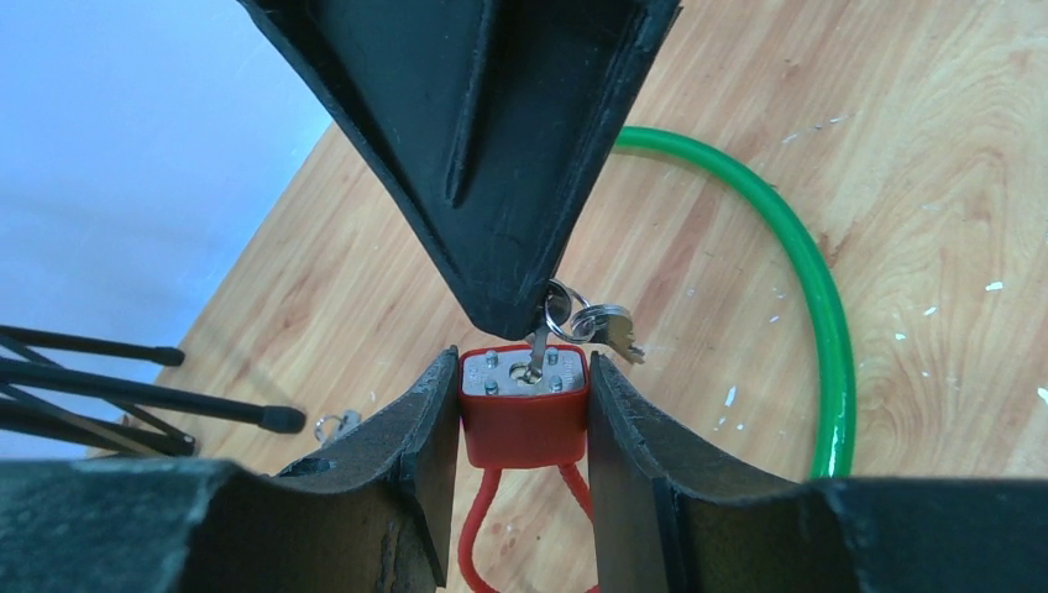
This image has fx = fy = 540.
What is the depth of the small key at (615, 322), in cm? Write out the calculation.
Physical size ≈ 1.0 cm
Endpoints: (605, 344), (623, 307)
Size in pixels = √((623 - 605)² + (344 - 307)²) = 41 px
Distance from the camera = focal length × physical size / size in pixels = 540 × 1.0 / 41 = 13.2 cm
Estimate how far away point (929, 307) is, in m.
0.199
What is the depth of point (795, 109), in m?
0.267
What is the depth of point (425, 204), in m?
0.107
